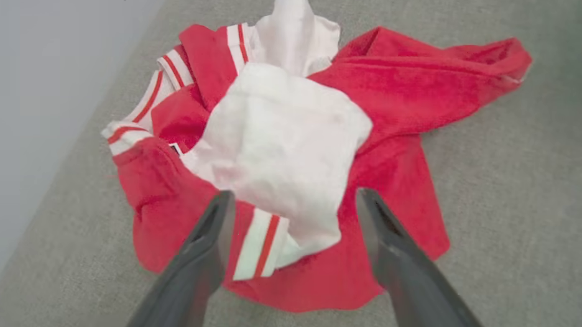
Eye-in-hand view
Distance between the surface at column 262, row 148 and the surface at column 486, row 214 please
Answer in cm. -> About 16.4 cm.
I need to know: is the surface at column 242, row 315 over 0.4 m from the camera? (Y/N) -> N.
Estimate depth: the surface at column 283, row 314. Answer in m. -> About 0.193 m.
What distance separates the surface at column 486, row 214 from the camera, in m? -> About 0.204 m.
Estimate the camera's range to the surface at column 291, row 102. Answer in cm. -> About 14.8 cm.
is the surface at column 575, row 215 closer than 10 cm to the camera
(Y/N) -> N.
